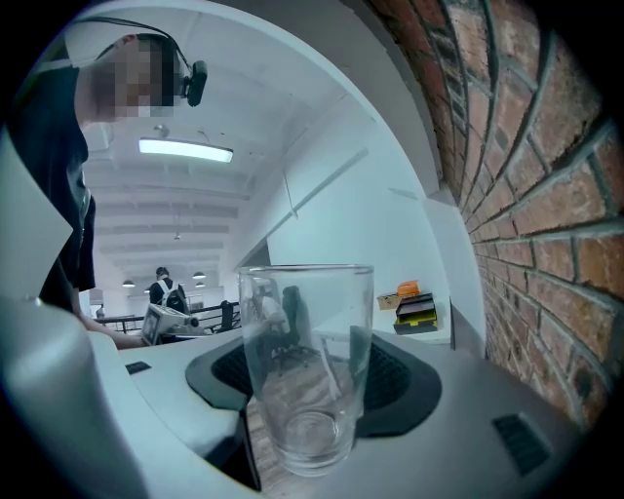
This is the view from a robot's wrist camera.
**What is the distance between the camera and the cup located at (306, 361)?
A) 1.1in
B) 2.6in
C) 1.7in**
B

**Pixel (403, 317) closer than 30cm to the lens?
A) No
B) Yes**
A

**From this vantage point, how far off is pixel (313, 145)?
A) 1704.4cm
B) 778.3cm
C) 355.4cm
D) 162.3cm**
D

